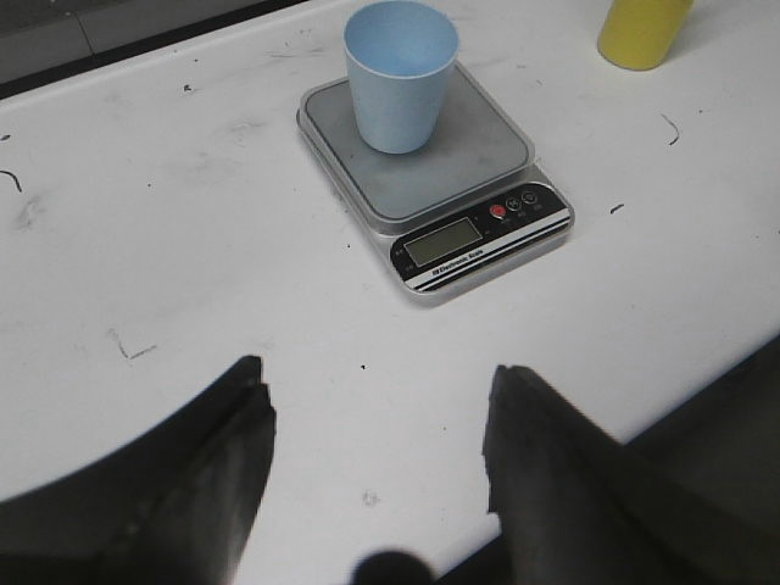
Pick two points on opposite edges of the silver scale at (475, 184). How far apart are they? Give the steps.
True span ≈ 14.7 cm
Opposite edges: (354, 218), (509, 120)
Apparent span = √((509 - 354)² + (218 - 120)²) = 183 px
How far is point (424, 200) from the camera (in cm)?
42.5
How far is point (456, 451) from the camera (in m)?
0.367
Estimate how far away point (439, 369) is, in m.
0.396
